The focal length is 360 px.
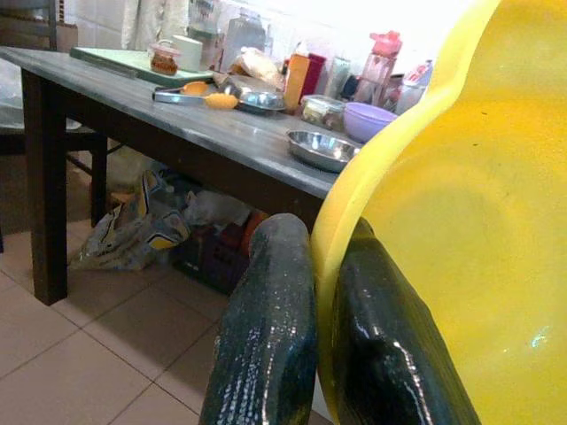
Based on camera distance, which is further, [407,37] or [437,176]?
[407,37]

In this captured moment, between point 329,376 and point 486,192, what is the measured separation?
0.101m

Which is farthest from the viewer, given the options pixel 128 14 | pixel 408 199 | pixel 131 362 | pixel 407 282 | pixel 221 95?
pixel 128 14

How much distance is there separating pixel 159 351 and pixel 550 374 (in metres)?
1.064

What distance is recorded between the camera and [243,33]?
1.199 meters

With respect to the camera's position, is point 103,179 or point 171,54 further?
point 103,179

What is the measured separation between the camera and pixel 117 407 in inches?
34.33

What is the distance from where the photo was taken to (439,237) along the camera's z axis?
0.131 meters

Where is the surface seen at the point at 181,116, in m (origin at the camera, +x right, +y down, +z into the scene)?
(-0.191, -0.166, 0.663)

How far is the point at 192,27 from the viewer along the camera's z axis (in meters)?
1.136

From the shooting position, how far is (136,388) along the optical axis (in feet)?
3.026

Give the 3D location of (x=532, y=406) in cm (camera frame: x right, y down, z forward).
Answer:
(9.4, 7.6, 13.7)

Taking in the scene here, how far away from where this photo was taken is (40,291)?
105.2 centimetres

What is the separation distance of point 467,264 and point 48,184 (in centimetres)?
100.4

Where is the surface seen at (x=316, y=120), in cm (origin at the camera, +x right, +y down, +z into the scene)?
(8.3, -22.2, 93.1)

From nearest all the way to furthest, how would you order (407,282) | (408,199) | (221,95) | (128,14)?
(407,282)
(408,199)
(221,95)
(128,14)

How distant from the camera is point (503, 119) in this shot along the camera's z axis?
0.411 ft

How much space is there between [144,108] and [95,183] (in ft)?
2.745

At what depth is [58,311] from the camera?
1.063m

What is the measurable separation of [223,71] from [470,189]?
125.5cm

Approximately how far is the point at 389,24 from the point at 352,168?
1163 millimetres

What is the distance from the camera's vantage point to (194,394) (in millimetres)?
947
